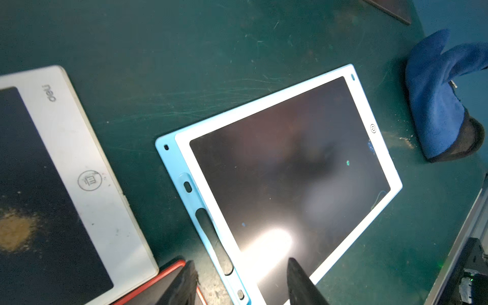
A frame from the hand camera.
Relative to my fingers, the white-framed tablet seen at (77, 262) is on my left.
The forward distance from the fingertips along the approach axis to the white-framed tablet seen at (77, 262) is 0.9 cm.
